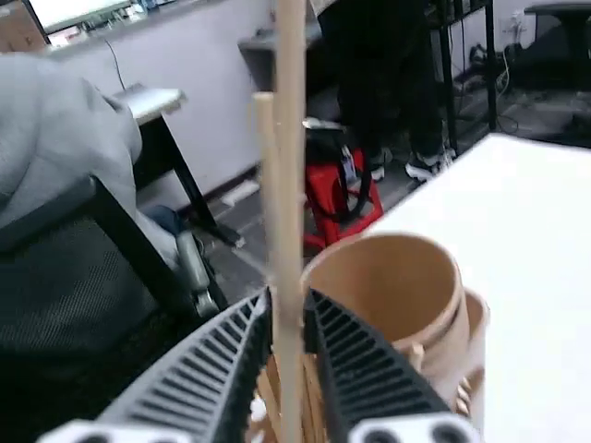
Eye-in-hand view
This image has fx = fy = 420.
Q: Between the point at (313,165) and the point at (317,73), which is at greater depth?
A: point at (317,73)
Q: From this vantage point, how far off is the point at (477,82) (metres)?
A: 2.61
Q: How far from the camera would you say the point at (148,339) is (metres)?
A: 0.65
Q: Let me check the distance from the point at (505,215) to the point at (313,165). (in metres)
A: 0.97
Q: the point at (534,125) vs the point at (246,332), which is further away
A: point at (534,125)
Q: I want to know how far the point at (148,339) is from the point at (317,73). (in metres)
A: 1.95
